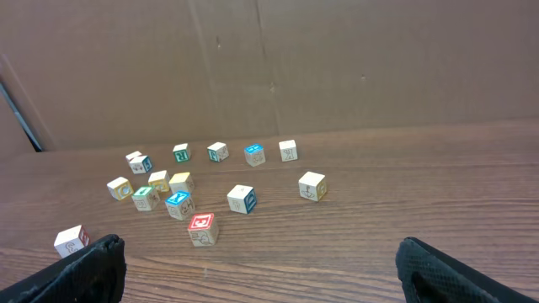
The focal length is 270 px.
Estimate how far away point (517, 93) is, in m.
0.498
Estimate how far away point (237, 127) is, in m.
0.676
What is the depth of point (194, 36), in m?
0.595
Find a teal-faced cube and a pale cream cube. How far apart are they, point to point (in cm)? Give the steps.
Teal-faced cube: at (180, 205), depth: about 41.1 cm
Pale cream cube: at (180, 183), depth: about 47.0 cm
Difference across the image: about 3.2 cm
Depth difference = 47.0 - 41.1 = 5.9 cm
Distance = sqrt(difference across the image^2 + depth difference^2) = sqrt(3.2^2 + 5.9^2) = 6.7 cm
